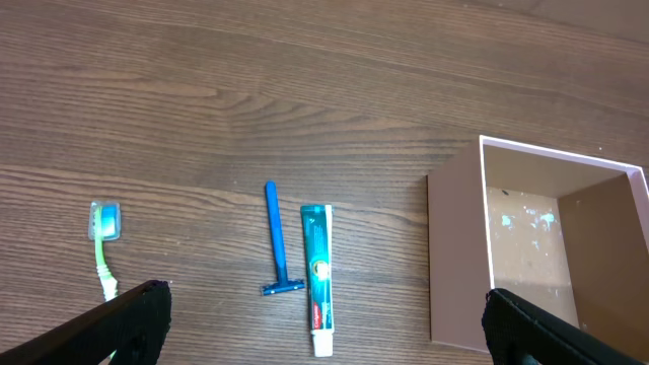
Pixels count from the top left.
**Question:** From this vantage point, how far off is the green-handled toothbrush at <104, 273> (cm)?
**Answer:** 28.9 centimetres

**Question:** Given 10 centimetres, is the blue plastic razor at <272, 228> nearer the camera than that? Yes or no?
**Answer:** No

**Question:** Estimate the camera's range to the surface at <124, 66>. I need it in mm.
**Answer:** 369 millimetres

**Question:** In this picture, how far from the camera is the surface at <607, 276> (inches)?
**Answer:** 13.7 inches

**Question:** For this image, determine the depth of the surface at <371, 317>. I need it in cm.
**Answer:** 32.8 centimetres

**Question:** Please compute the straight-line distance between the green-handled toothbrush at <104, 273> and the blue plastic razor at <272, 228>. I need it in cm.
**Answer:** 15.2 centimetres

